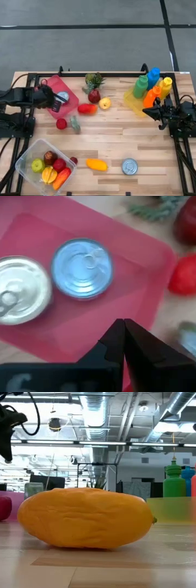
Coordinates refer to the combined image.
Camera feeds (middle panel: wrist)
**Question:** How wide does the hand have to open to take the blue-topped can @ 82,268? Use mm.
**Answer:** 82 mm

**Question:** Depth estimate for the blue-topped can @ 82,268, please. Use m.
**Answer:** 0.242 m

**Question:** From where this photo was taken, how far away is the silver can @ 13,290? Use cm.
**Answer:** 21.1 cm

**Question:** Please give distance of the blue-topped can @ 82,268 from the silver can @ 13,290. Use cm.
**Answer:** 9.0 cm

